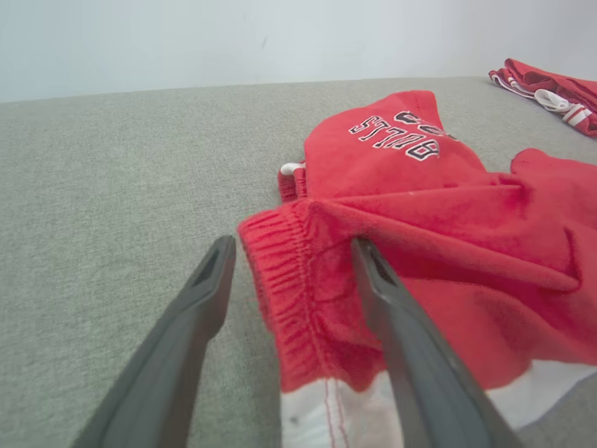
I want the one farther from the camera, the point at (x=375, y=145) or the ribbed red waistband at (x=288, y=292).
The point at (x=375, y=145) sits farther back.
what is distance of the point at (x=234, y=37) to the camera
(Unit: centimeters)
48.1 centimeters.
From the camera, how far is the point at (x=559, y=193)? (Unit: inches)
That's 6.2 inches.
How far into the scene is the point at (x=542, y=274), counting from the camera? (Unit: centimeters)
The camera is 11.4 centimeters from the point at (x=542, y=274).
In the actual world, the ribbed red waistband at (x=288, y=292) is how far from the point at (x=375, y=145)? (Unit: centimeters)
My estimate is 11.0 centimeters.
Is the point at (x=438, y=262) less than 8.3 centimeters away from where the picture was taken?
No.
